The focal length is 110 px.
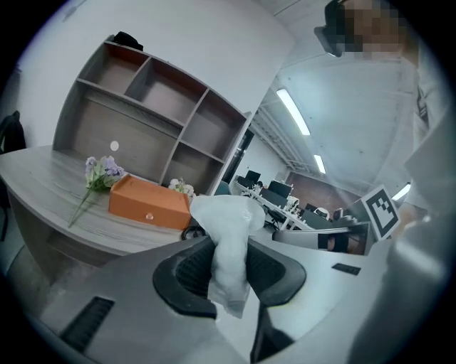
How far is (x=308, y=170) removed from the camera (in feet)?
13.39

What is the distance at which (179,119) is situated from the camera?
49.2 cm

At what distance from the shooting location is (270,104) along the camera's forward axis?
6.624 feet

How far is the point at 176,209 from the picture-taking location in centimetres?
30.3

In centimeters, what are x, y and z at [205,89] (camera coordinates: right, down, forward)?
(-10.3, -43.2, 40.9)

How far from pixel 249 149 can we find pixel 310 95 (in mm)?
2570

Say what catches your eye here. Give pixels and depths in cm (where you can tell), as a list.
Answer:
- grey desk [50, 185]
- orange box [150, 202]: 26.0 cm
- white crumpled tissue [227, 233]

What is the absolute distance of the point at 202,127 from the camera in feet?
1.84

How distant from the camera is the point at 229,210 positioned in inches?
3.92

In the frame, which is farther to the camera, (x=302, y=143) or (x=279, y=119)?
(x=302, y=143)

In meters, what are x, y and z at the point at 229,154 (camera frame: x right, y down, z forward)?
(0.013, -0.142, 0.556)

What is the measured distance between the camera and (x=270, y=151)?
164.46 inches

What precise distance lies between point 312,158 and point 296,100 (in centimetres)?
239.1

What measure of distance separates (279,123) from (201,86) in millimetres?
2904

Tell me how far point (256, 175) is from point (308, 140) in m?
1.79

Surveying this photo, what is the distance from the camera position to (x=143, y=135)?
432 millimetres

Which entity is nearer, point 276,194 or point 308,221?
point 308,221

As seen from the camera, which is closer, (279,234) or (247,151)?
(279,234)
